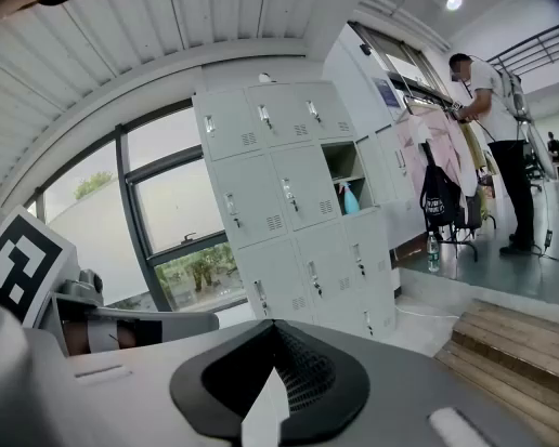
Between pixel 333,123 and pixel 364,345, the one that comes first in depth is pixel 364,345.
The estimated distance from pixel 364,345 to pixel 301,279 is 78.4 cm.
From where the picture was taken, pixel 197,215 is about 139.3 cm away.
From where the picture was taken, pixel 252,157 is about 77.7 cm away.
